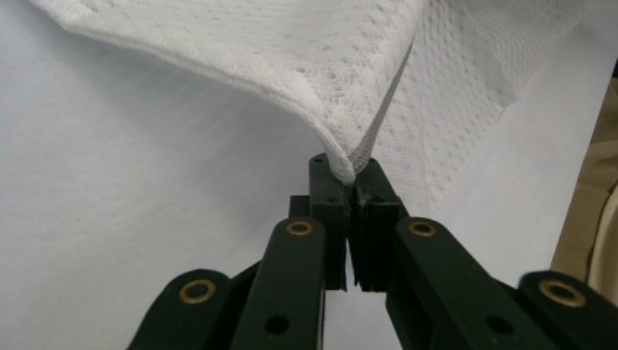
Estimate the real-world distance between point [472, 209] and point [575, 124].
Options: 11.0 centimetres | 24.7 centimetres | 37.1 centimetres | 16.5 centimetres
11.0 centimetres

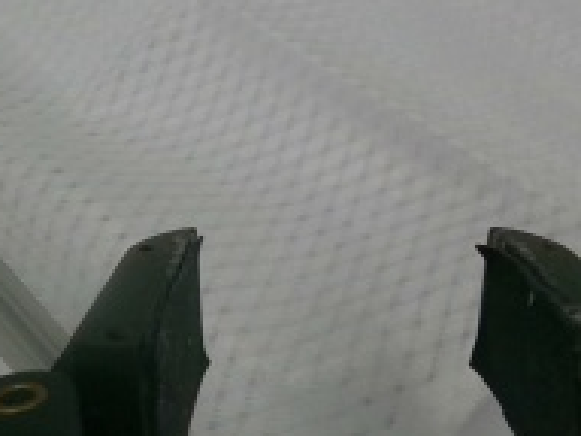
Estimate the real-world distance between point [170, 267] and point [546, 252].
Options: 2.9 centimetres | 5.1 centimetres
5.1 centimetres

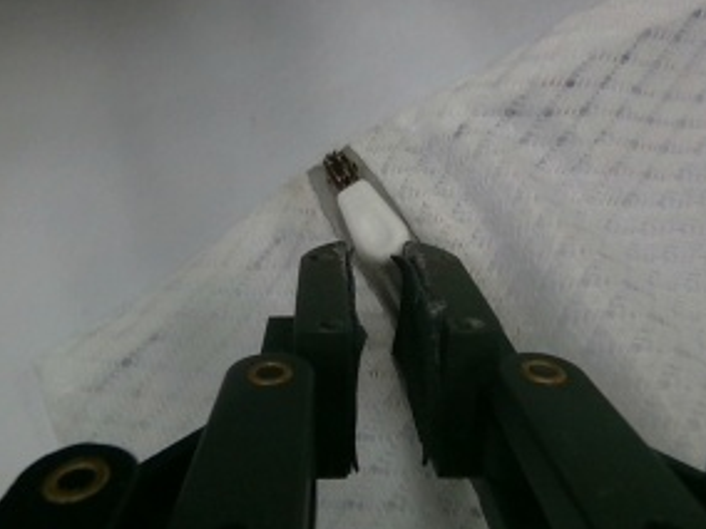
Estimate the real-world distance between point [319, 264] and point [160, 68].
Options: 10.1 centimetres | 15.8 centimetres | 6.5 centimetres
10.1 centimetres

